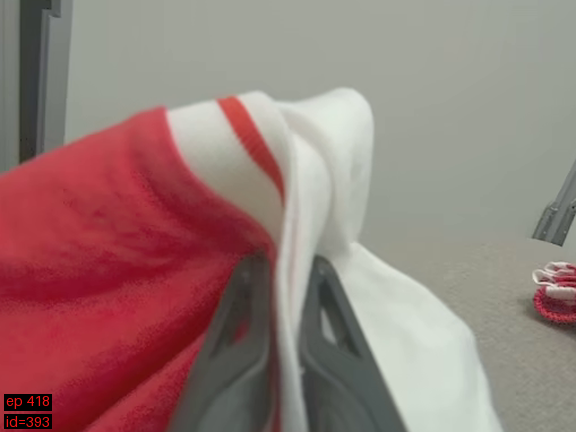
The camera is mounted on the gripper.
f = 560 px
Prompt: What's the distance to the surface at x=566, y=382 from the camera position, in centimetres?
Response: roughly 32.6 cm

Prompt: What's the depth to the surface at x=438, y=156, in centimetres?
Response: roughly 82.0 cm

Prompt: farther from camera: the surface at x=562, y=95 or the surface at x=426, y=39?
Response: the surface at x=562, y=95

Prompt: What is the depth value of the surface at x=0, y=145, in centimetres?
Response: roughly 49.8 cm

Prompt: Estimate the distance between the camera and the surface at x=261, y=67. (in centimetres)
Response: roughly 60.7 cm

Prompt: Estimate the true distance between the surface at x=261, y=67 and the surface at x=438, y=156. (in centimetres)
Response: roughly 33.7 cm

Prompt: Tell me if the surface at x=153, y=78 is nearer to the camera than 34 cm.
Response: no

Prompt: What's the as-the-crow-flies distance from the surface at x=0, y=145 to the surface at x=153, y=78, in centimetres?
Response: roughly 15.3 cm

